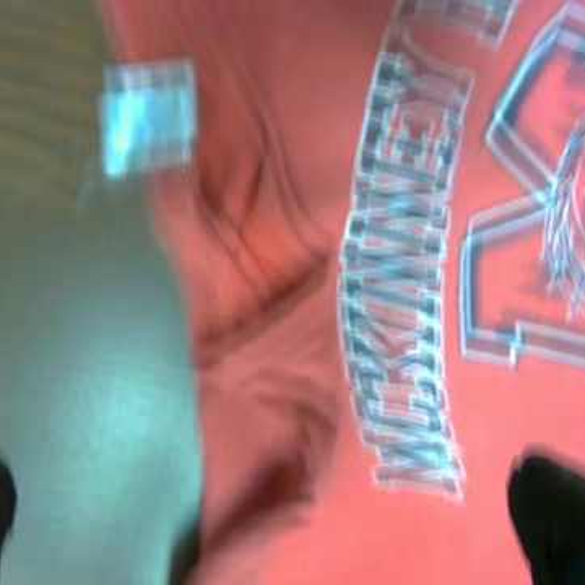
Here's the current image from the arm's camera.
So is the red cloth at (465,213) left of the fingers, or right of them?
Right
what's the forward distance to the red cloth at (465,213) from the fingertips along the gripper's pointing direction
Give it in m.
0.153 m
